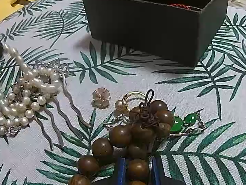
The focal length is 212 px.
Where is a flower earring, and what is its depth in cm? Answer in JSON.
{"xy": [102, 96], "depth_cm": 16.6}
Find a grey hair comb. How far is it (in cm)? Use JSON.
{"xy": [57, 127], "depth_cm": 15.5}
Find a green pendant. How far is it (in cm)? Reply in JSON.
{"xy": [187, 120], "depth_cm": 14.9}
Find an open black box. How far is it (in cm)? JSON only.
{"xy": [150, 24], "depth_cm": 17.7}
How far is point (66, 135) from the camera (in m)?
0.15
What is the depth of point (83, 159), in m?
0.12
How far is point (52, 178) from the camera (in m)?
0.13
